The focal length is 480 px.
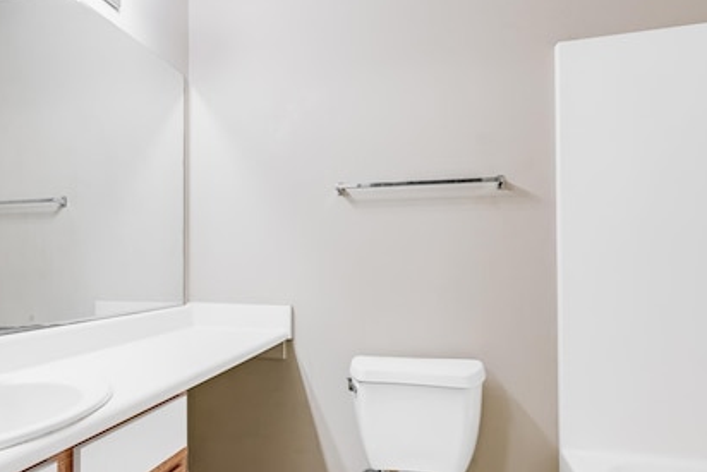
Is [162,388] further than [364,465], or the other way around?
[364,465]

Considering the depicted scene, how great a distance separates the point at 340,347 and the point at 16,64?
140 cm

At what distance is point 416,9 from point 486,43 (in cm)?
30

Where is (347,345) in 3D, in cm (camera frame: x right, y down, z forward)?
(-3, 43, 185)

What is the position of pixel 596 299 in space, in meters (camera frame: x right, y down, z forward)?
(0.80, 0.22, 1.64)

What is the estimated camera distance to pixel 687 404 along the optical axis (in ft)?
5.10

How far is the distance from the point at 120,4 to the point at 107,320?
44.6 inches

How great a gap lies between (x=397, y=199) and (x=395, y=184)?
0.08 metres

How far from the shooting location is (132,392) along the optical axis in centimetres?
102

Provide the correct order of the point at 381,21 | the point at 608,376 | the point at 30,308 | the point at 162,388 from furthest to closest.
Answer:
the point at 381,21
the point at 608,376
the point at 30,308
the point at 162,388

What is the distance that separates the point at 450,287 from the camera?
1.78m

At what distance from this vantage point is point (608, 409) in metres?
1.60

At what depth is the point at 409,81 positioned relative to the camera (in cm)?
186

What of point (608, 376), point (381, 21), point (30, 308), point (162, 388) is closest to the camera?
point (162, 388)

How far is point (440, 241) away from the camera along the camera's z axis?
1802 millimetres

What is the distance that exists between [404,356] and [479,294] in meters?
0.36

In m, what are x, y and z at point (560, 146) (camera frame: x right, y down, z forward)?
(0.69, -0.30, 1.69)

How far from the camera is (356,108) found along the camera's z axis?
1.89 metres

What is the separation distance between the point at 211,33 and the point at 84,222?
1.02 m

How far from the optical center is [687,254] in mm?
1578

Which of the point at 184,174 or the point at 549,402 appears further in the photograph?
the point at 184,174

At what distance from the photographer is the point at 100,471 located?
878 mm

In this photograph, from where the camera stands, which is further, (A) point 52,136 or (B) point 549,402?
(B) point 549,402
